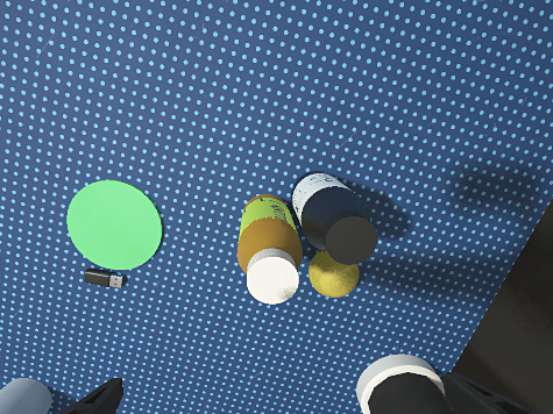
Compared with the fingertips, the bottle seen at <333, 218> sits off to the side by 4.0 cm to the right.
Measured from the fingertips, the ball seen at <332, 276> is 19.7 cm away.
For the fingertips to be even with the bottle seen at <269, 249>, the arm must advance 10.5 cm.
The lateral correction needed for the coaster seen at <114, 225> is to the left.
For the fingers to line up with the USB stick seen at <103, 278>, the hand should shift 15.2 cm to the left.
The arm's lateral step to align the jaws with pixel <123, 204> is 12.6 cm to the left.
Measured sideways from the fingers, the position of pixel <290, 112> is 2.6 cm to the right.
